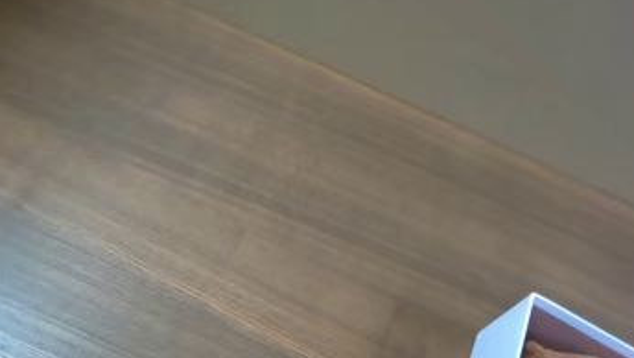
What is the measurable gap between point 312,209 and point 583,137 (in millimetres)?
338

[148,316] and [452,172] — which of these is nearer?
[148,316]

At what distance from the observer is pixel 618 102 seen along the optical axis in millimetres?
704

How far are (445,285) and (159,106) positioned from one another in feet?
1.18

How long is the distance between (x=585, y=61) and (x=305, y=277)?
1.233ft

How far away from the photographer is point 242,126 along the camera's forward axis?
68.0 cm

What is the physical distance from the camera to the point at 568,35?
0.67m

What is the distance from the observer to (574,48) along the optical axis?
674 mm

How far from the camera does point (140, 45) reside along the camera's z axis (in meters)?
0.71

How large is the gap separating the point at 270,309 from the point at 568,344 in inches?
10.29

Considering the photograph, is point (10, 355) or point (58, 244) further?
point (58, 244)

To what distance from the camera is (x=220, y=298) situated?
54.2cm

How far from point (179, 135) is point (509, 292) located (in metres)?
0.38

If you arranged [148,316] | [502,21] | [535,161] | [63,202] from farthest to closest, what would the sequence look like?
[535,161]
[502,21]
[63,202]
[148,316]

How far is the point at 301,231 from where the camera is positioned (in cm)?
61.6

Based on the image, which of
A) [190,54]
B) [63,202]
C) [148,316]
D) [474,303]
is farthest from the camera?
[190,54]

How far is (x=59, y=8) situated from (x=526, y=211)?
611mm

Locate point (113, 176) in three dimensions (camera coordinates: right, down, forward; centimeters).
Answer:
(-20.7, -0.3, 58.6)

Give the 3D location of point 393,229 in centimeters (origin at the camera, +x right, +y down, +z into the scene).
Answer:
(7.8, 5.4, 65.4)

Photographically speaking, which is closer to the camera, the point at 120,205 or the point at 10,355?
the point at 10,355

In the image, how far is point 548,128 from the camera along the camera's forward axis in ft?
2.47

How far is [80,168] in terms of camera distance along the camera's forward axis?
1.898 ft

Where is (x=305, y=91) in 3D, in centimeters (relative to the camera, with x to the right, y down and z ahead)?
(-1.7, -10.7, 74.5)
